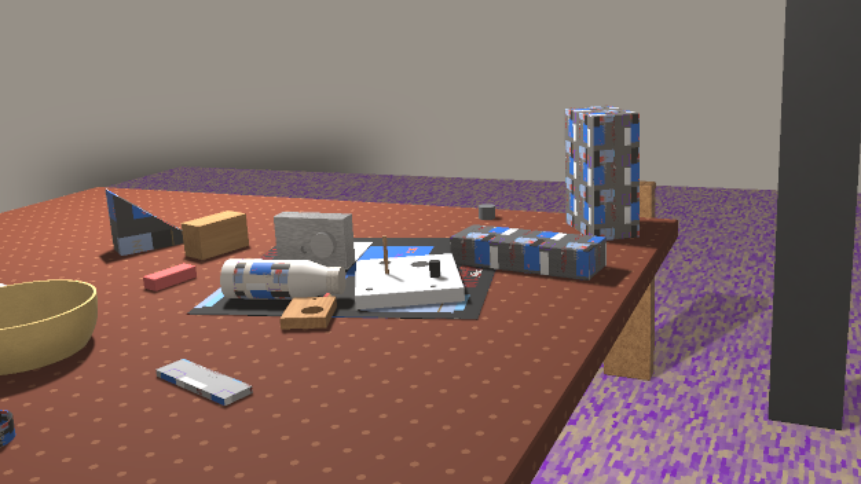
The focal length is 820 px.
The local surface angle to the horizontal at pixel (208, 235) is 90 degrees.
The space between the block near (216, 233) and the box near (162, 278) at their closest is 6.2 cm.
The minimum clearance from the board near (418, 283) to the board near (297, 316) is 2.0 cm.
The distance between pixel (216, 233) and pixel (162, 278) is 13.9 cm.
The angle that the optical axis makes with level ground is 16 degrees.
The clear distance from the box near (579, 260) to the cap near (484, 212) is 15.7 cm.
